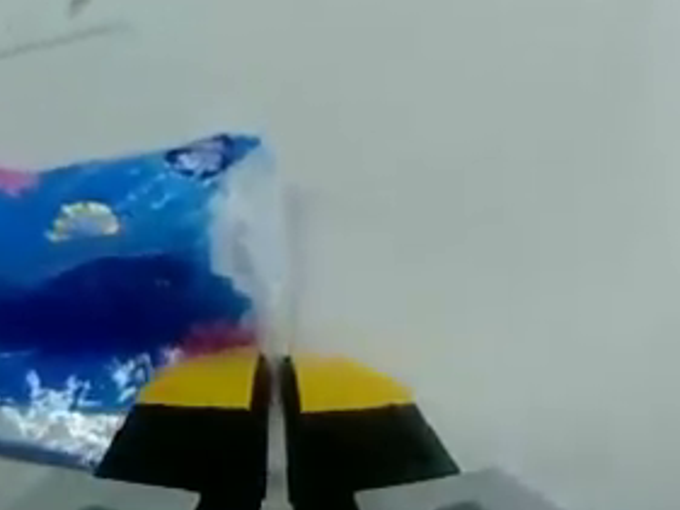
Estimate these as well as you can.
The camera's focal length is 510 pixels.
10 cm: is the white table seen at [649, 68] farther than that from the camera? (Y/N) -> Y
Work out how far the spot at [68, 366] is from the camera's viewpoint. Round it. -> About 13 cm from the camera.
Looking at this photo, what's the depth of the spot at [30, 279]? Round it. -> Close to 12 cm.
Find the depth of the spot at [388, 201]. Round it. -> I'd estimate 16 cm.
